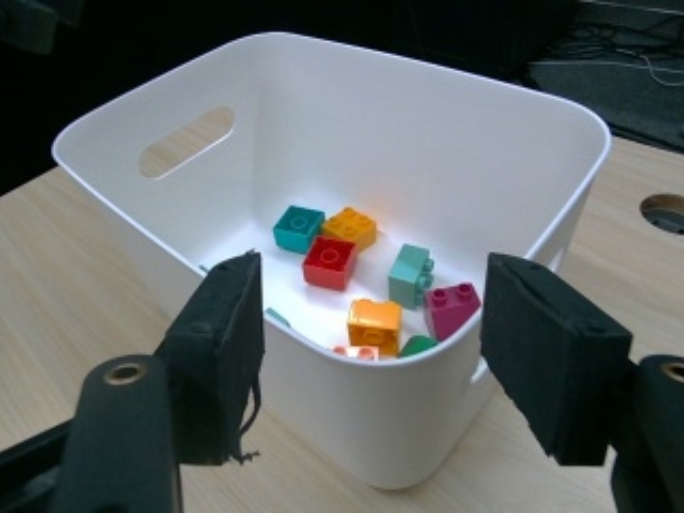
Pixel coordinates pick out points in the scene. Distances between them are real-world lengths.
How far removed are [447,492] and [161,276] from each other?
0.626ft

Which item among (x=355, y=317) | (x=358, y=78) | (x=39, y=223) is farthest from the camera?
(x=39, y=223)

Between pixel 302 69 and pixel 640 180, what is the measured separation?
30.3cm

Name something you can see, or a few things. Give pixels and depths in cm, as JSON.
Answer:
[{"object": "magenta brick", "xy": [452, 308], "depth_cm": 29.4}]

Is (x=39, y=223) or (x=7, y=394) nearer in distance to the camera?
(x=7, y=394)

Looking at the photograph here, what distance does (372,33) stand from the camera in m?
1.59

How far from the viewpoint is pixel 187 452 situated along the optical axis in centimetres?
7.2

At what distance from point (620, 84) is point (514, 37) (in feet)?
1.52

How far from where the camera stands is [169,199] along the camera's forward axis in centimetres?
33.7

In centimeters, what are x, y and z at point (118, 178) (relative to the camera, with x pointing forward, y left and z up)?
(30.1, 14.7, 5.1)

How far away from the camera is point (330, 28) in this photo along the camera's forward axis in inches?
55.93

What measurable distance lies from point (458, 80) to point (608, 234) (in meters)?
0.19

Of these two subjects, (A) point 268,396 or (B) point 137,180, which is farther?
(B) point 137,180

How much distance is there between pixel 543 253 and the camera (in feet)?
0.57

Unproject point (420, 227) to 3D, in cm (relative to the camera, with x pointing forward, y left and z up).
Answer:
(35.2, -5.9, 2.2)

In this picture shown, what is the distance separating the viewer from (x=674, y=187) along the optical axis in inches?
15.54

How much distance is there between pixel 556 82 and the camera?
176.2 centimetres

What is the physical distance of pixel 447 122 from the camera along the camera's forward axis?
28.2 cm
